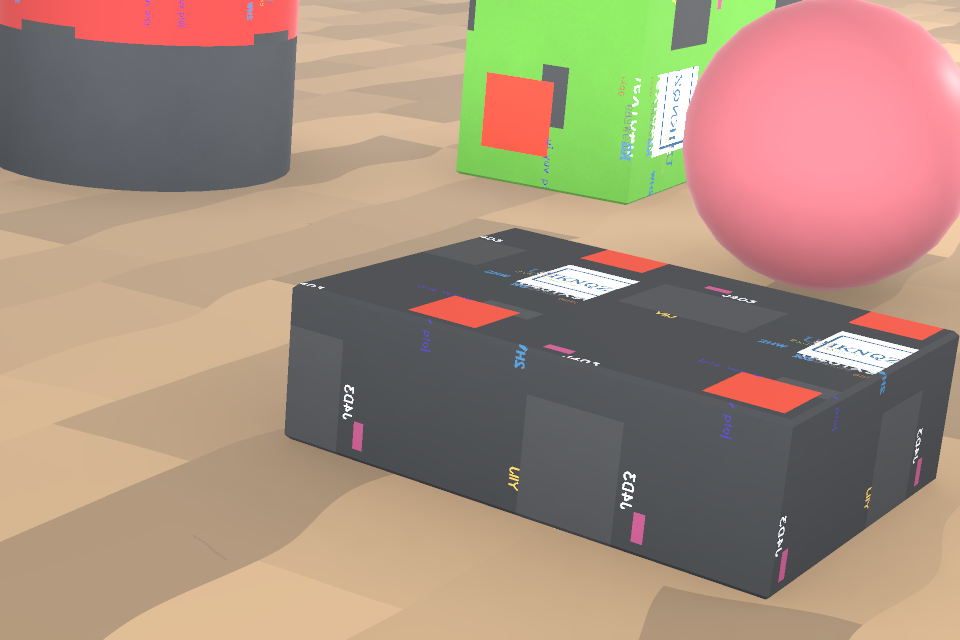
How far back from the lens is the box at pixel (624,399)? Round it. 10 inches
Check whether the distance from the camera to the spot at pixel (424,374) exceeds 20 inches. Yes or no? no
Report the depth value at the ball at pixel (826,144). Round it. 16 inches
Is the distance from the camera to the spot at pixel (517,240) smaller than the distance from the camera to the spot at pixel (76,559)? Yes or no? no
